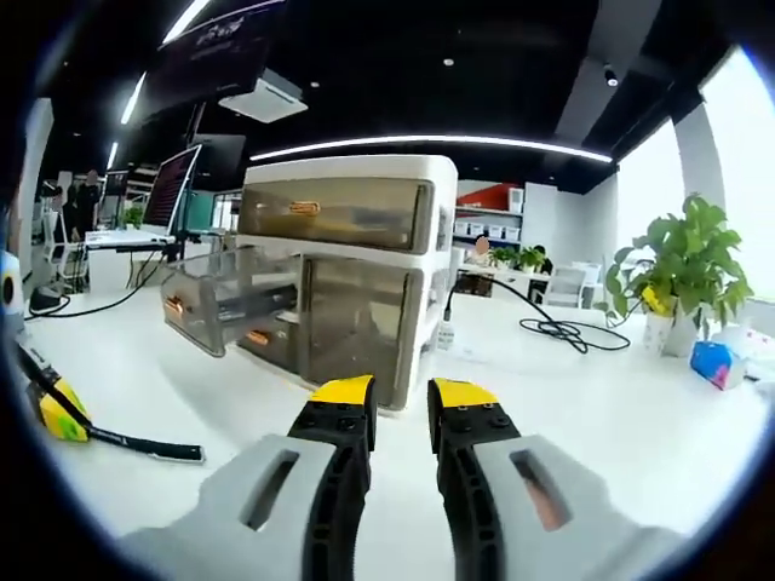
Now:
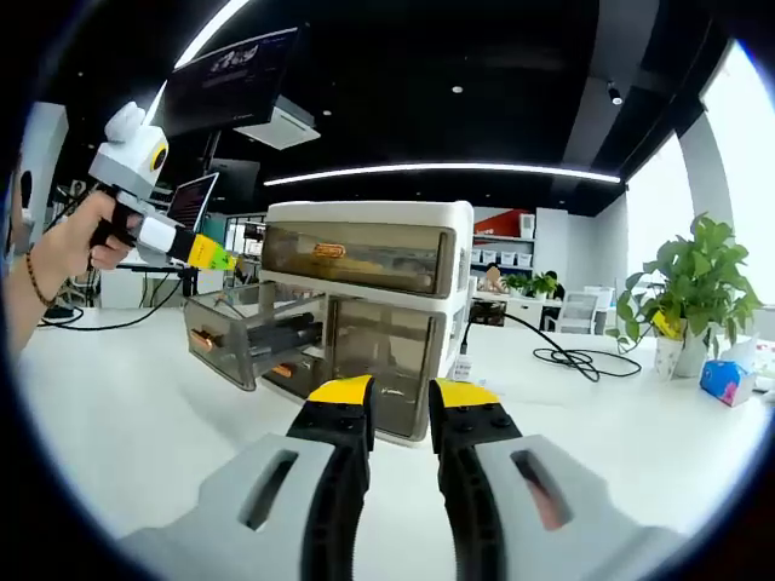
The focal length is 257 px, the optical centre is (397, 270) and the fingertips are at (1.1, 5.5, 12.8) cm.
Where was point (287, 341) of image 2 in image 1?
[263, 307]
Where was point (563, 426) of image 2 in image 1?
[550, 398]
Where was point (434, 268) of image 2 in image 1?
[411, 222]
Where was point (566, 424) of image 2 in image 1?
[553, 396]
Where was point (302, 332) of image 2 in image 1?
[277, 296]
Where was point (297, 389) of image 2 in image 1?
[275, 358]
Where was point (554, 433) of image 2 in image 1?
[540, 405]
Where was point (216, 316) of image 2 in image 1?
[186, 278]
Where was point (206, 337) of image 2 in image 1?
[177, 302]
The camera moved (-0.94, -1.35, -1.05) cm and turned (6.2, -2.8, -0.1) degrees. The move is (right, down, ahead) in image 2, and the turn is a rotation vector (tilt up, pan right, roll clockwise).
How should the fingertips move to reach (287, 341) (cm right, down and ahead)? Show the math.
In image 1: (263, 307)
Lens distortion: too large to triangulate
Depth: about 21.1 cm
Right of the camera: about -10.0 cm
Down from the camera: about 6.5 cm
Offset = (right, down, depth) - fingertips = (-10.0, 6.5, 21.1) - (1.1, 5.5, 12.8) = (-11.1, 1.0, 8.3) cm
Would the fingertips close on that exact spot? no
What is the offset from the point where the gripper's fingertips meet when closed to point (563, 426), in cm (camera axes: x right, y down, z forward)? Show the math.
In image 1: (550, 398)
Lens distortion: too large to triangulate
Depth: about 21.8 cm
Right of the camera: about 20.0 cm
Down from the camera: about 18.9 cm
Offset = (right, down, depth) - fingertips = (20.0, 18.9, 21.8) - (1.1, 5.5, 12.8) = (18.9, 13.4, 9.0) cm
Would the fingertips close on that exact spot? no
